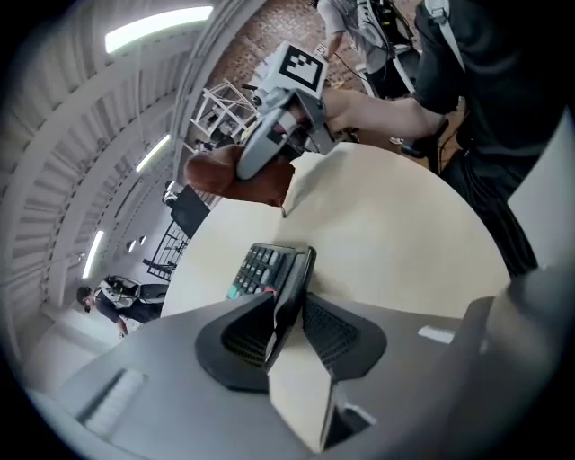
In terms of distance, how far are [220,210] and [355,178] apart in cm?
54.0

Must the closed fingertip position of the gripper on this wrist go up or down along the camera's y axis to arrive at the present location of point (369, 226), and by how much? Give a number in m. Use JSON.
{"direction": "up", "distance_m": 0.053}

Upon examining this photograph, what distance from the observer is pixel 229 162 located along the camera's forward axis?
152 millimetres

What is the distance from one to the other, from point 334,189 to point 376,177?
6.6cm

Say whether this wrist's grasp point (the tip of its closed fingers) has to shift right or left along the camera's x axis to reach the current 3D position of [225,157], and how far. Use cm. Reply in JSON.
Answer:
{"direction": "left", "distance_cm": 8.3}

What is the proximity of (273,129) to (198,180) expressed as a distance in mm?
108

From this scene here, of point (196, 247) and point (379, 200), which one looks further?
point (196, 247)

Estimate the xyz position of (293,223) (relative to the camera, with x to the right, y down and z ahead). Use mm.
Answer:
(12, -6, 230)

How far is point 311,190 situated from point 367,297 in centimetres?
19.1

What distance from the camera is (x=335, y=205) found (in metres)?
0.190

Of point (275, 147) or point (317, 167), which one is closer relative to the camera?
point (275, 147)

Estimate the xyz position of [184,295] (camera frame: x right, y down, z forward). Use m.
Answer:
(-0.365, 0.247, 0.388)

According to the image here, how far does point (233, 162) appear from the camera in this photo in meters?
0.156

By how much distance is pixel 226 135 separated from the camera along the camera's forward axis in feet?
5.919

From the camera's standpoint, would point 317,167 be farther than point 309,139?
Yes

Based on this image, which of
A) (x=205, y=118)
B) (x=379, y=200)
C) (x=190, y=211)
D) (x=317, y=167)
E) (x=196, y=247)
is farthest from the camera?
(x=205, y=118)

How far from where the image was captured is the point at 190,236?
3.903 ft

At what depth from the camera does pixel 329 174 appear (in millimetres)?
229

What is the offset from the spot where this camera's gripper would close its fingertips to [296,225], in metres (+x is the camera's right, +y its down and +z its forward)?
(0.010, -0.055, 0.112)

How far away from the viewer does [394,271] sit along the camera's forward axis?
0.105m

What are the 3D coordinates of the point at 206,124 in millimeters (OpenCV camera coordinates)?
(-1750, -2246, 2281)

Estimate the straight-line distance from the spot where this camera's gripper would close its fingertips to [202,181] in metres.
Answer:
0.149

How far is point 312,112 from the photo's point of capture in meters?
0.143

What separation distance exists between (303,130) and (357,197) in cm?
12.4

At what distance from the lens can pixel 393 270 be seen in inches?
4.16

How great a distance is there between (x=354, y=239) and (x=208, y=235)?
1.731 feet

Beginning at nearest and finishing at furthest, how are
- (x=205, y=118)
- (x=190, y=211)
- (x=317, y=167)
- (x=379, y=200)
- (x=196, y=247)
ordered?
(x=379, y=200), (x=317, y=167), (x=196, y=247), (x=190, y=211), (x=205, y=118)
